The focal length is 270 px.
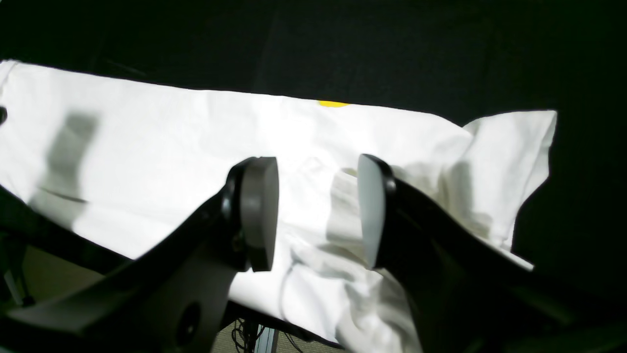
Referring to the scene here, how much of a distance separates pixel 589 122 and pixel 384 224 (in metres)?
0.272

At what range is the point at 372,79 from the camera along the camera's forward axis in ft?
0.876

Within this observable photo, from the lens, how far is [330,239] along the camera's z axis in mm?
241

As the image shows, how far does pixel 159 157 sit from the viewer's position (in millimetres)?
283

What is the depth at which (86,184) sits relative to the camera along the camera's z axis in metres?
0.290

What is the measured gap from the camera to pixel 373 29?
0.898 feet

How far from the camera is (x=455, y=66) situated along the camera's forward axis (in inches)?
10.12

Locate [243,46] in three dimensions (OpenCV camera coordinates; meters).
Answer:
(-0.077, -0.142, 0.292)

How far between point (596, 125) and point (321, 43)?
0.853ft

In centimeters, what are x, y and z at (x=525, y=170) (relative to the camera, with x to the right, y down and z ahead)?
(18.1, -0.5, 22.8)

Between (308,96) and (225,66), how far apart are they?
4.01 inches

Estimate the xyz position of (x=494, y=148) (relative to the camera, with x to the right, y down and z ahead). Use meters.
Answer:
(0.157, -0.024, 0.233)

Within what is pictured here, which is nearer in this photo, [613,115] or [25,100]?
[613,115]

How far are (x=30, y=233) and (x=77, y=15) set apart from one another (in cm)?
28.1

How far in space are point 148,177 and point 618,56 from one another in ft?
1.526

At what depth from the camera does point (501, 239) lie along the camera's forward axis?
226 mm

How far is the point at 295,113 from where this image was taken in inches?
10.48

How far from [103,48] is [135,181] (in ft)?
0.584

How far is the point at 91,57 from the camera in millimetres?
323
